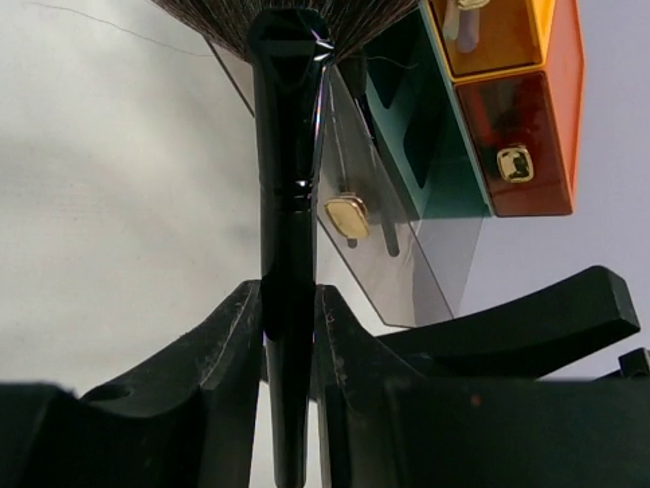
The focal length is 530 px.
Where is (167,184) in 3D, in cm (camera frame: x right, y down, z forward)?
(-11.4, -4.3, 37.6)

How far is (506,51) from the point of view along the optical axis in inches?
15.41

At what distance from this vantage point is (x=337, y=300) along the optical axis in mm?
129

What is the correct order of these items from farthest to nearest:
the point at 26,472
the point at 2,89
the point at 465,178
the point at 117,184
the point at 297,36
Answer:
the point at 465,178 → the point at 117,184 → the point at 2,89 → the point at 297,36 → the point at 26,472

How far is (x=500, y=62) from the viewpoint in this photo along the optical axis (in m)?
0.400

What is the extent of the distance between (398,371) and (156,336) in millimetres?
311

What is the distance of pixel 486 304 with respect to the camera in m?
0.775

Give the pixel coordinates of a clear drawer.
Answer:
(422,266)

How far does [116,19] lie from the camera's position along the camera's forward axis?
341mm

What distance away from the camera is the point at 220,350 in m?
0.094

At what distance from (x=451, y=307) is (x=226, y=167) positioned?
49.1cm

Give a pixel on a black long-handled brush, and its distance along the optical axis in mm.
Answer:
(288, 145), 102 mm

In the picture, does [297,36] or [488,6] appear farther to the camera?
[488,6]

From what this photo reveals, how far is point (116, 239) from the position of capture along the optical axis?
13.32 inches

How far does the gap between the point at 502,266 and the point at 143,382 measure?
2.435 feet

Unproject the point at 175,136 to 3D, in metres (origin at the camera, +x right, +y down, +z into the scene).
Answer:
(-0.111, -0.080, 0.384)

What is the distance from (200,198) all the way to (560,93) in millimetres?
324

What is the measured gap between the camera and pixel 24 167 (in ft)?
0.938

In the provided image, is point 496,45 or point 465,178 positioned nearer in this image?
point 496,45
